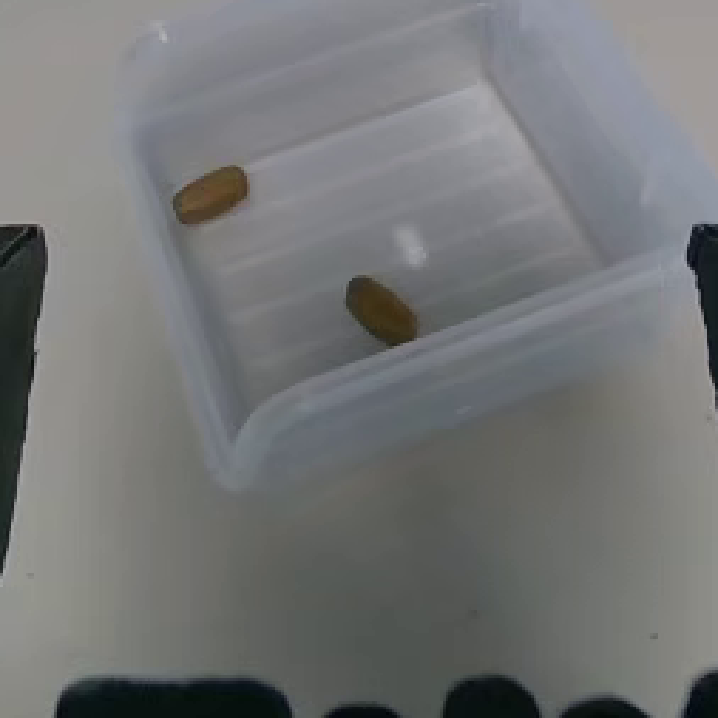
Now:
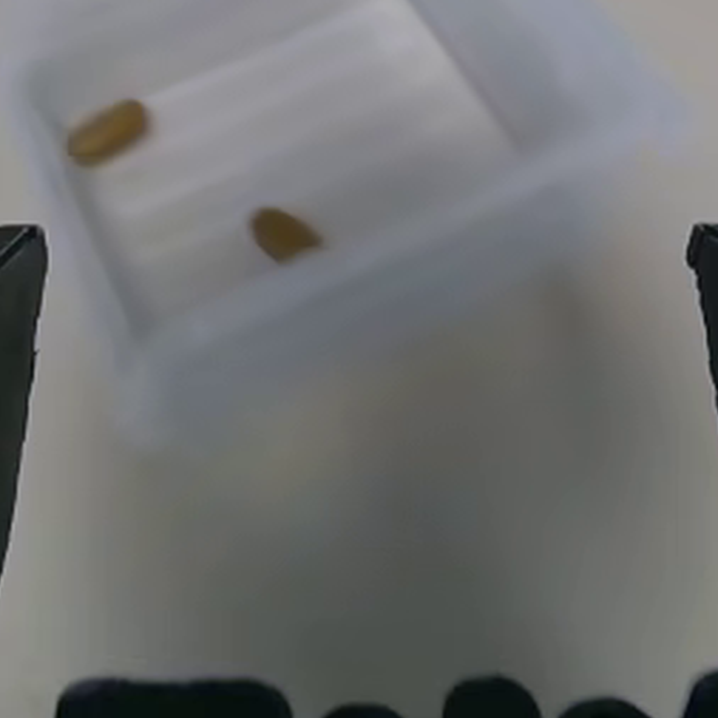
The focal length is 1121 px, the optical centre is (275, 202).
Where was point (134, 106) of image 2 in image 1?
[237, 172]
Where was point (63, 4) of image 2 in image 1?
[176, 68]
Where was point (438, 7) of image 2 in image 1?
[527, 101]
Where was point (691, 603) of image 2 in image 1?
out of view
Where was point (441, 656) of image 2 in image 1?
out of view
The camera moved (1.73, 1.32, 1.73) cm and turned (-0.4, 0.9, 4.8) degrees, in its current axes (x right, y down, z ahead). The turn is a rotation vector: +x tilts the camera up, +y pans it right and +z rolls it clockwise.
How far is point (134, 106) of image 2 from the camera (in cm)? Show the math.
Same point in image 1: (237, 172)
Lens distortion: small
Without the rotation = (237, 172) rotated by (0.4, -0.9, -4.8) degrees = (217, 168)
Shift in x = 217 - 134 = 83 px
Pixels from centre = 217 - 275 = -58 px
Depth = (focal length * move right - pixels from centre * move ahead) / shift = (1121 * 1.73 - (-58) * 1.73) / 83 = (1939.33 - (-100.34)) / 83 = 2039.67 / 83 = 24.6 cm
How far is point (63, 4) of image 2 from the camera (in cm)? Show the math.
Same point in image 1: (176, 68)
Lens distortion: small
Without the rotation = (176, 68) rotated by (0.4, -0.9, -4.8) degrees = (147, 69)
Shift in x = 147 - 63 = 84 px
Pixels from centre = 147 - 275 = -128 px
Depth = (focal length * move right - pixels from centre * move ahead) / shift = (1121 * 1.73 - (-128) * 1.73) / 84 = (1939.33 - (-221.44)) / 84 = 2160.77 / 84 = 25.7 cm
